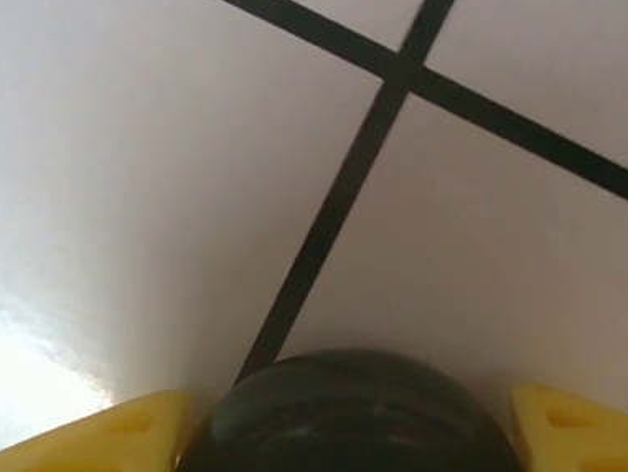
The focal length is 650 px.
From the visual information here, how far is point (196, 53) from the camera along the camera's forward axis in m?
0.087

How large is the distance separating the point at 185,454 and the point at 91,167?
0.133 ft

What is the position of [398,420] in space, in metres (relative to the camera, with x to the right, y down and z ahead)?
(0.010, 0.021, 0.077)

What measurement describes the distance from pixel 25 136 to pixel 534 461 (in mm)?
78

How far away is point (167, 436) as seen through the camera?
0.081m

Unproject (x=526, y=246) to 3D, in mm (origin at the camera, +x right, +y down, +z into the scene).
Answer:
(30, 1, 92)

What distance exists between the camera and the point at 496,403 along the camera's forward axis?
0.099m

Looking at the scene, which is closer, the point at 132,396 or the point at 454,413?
the point at 454,413

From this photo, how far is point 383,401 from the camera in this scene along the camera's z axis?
0.079 meters

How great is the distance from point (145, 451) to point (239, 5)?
56 mm

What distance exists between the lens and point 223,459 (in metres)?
0.079

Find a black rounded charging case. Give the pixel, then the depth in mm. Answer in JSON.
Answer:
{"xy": [351, 466], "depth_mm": 76}

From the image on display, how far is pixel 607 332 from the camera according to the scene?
0.313 ft

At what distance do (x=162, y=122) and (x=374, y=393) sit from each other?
0.046 meters

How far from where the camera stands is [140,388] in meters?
0.100

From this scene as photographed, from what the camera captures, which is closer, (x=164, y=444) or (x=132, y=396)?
(x=164, y=444)

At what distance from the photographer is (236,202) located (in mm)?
92
